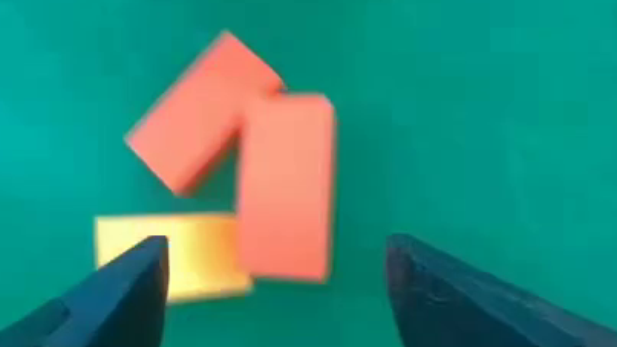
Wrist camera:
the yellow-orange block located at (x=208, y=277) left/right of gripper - left
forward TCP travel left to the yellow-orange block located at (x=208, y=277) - 5.9cm
